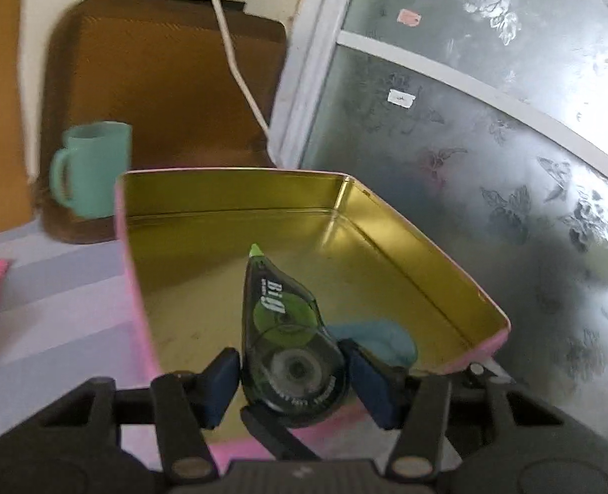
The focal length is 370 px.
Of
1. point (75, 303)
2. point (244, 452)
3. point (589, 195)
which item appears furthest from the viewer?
point (589, 195)

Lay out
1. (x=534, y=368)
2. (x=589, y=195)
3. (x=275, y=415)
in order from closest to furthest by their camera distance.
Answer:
(x=275, y=415) < (x=589, y=195) < (x=534, y=368)

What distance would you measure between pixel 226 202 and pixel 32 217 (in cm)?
26.6

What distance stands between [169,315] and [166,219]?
5.73 inches

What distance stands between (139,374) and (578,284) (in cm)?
47.6

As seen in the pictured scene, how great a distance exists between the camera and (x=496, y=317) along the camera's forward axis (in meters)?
0.319

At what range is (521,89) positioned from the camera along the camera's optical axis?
1.160ft

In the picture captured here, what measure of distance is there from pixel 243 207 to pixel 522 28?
418 millimetres

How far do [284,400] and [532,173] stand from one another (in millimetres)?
397

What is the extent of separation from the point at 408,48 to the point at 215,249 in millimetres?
365

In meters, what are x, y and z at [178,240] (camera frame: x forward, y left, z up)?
(0.397, 0.138, 0.008)

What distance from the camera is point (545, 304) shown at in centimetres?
39.7

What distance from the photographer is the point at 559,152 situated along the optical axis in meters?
0.343

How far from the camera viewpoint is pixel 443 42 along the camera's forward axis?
404mm

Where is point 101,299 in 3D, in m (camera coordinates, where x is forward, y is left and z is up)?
(0.300, 0.184, -0.045)

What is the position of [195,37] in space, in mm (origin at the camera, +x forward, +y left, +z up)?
(419, 140, 277)

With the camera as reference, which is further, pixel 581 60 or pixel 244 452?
pixel 581 60

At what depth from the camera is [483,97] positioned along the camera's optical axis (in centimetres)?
38.8

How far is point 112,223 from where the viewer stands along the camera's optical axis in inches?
15.52

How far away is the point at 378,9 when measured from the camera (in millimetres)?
453

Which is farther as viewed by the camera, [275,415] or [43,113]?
[43,113]

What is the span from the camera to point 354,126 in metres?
0.545

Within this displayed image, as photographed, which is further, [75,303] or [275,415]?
[75,303]
